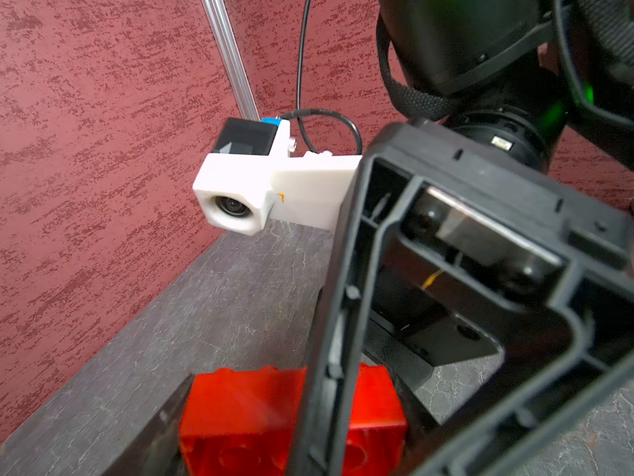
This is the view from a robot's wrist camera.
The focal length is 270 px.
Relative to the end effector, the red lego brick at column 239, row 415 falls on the left.
